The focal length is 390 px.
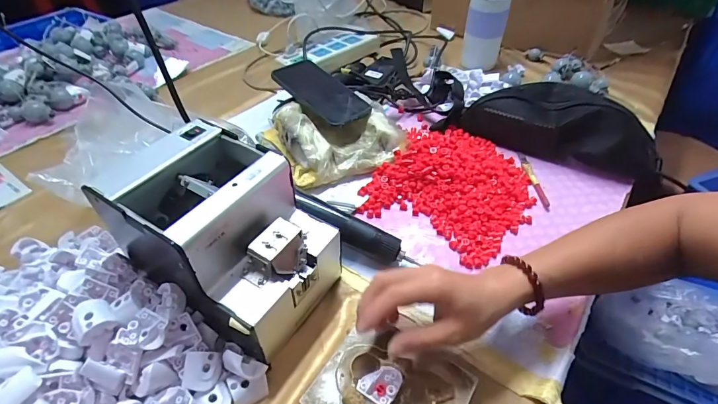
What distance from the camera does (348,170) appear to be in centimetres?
54.6

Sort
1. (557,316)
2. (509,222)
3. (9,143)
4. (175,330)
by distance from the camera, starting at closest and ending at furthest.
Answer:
(175,330), (557,316), (509,222), (9,143)

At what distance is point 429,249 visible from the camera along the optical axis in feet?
1.528

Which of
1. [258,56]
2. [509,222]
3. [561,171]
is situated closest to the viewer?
[509,222]

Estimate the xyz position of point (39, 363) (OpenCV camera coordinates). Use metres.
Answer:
(-0.251, 0.127, 0.305)

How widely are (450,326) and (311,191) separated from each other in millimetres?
283

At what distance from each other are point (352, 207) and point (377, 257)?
0.293 ft

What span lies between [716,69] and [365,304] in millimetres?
1612

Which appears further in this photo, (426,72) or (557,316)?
(426,72)

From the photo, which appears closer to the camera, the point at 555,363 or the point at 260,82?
the point at 555,363

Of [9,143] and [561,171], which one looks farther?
[9,143]

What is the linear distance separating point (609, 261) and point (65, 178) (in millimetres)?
575

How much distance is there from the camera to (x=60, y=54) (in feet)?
2.835

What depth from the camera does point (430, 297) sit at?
299 millimetres

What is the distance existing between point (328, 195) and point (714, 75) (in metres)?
1.491

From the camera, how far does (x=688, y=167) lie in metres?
1.286

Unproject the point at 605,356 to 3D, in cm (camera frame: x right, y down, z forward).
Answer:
(49.6, 31.0, 78.1)

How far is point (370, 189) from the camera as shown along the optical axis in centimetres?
53.1

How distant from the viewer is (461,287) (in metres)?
0.311

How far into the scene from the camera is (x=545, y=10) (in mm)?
874

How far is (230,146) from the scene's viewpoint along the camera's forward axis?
1.320 feet

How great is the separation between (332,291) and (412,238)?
12.7 centimetres

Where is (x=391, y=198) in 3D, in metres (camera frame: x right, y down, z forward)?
(0.043, -0.005, 0.521)
